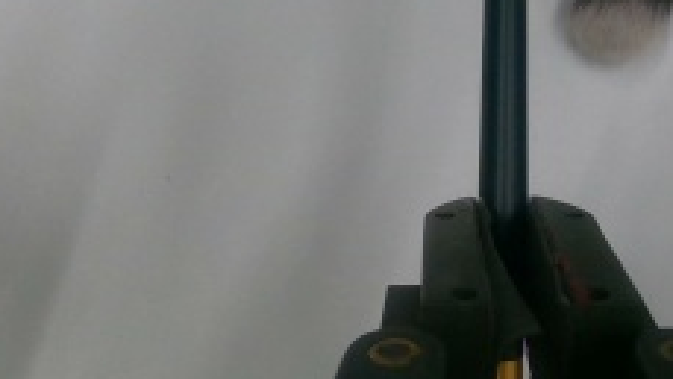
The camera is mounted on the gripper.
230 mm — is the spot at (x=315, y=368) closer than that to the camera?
Yes
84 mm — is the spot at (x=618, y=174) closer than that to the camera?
No
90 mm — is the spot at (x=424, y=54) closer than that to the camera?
No
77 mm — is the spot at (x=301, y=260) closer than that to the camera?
No
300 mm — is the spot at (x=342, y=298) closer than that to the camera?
Yes
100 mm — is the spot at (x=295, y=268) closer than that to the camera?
No
